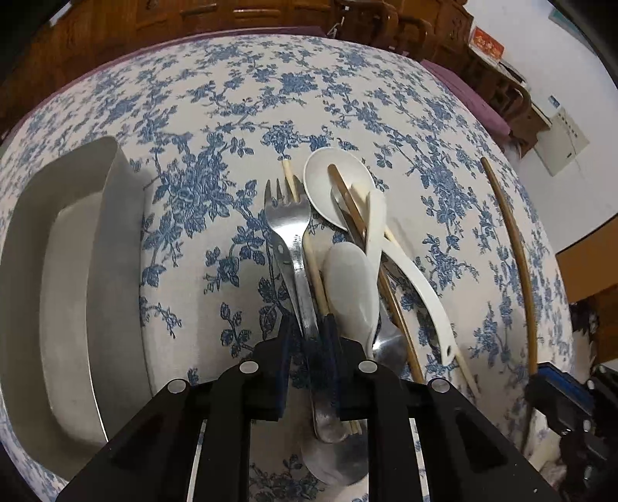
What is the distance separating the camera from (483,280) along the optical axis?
17.0 centimetres

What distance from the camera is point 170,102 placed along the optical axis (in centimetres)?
19.0

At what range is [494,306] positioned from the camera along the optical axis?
164mm

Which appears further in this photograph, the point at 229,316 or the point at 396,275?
the point at 396,275

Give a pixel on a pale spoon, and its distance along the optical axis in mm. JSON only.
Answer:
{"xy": [349, 282], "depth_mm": 126}

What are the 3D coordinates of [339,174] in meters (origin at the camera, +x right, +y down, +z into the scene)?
(0.022, -0.062, 0.157)

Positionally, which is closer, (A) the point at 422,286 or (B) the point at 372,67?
(A) the point at 422,286

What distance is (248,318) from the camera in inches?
5.10

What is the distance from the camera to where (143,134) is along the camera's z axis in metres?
0.167

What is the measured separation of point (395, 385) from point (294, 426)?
78 mm

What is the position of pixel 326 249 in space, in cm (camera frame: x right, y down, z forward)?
(1.1, -0.9, 15.4)

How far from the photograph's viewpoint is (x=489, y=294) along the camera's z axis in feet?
0.545

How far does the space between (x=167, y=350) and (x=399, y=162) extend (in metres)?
0.241

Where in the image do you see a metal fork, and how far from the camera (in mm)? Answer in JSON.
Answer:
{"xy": [287, 231], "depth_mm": 141}

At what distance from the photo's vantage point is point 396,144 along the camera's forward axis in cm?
21.2

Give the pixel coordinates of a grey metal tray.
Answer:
(65, 278)

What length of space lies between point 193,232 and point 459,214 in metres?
0.229

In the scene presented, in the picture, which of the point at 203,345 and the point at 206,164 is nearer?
the point at 203,345

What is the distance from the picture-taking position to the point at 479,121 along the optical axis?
612 millimetres

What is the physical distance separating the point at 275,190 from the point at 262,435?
15.9 cm
